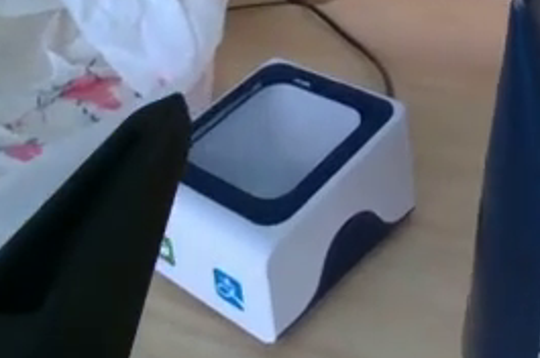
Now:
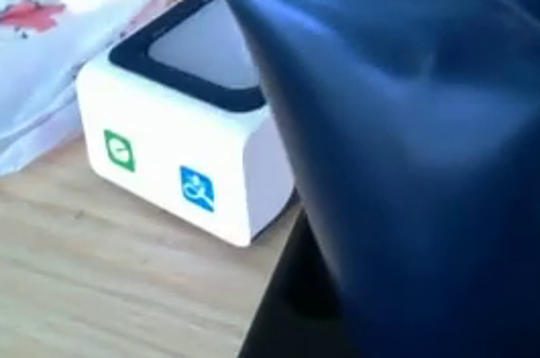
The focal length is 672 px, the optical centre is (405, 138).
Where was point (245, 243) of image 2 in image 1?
[272, 340]
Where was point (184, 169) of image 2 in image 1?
[217, 271]
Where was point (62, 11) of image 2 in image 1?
[118, 83]
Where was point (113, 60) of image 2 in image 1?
hidden
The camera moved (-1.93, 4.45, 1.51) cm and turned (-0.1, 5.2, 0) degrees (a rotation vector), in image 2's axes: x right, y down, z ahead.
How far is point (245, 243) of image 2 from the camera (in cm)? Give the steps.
In image 1: (272, 340)
Lens distortion: small
With the camera's turn undone = (272, 340) rotated by (0.1, -5.2, 0) degrees = (207, 343)
Parallax in y = 343 - 243 = 100 px
Pixels from centre = 343 - 138 = 205 px
Depth = (focal length · move down - pixels from centre · move ahead) / parallax = (672 · 4.45 - 205 · 1.51) / 100 = (2990.4 - 309.55) / 100 = 2680.85 / 100 = 26.8 cm
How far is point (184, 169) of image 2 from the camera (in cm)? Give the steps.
In image 1: (217, 271)
Lens distortion: small
With the camera's turn undone = (217, 271) rotated by (0.1, -5.2, 0) degrees = (149, 274)
Parallax in y = 274 - 169 = 105 px
Pixels from centre = 274 - 138 = 136 px
Depth = (focal length · move down - pixels from centre · move ahead) / parallax = (672 · 4.45 - 136 · 1.51) / 105 = (2990.4 - 205.36) / 105 = 2785.04 / 105 = 26.5 cm
